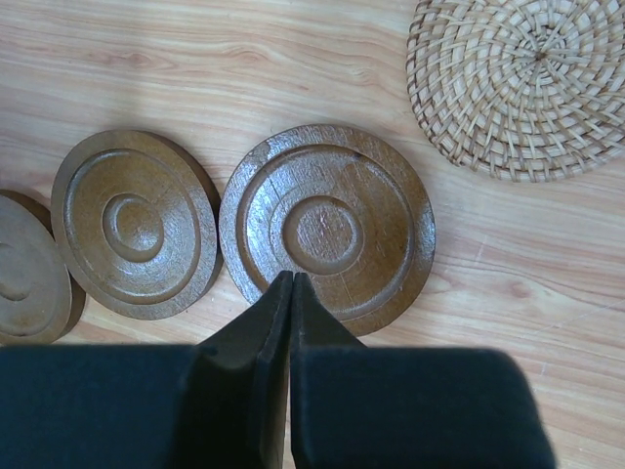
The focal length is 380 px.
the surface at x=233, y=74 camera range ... 189 millimetres
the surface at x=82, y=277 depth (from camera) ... 232 millimetres
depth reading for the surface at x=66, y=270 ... 236 millimetres
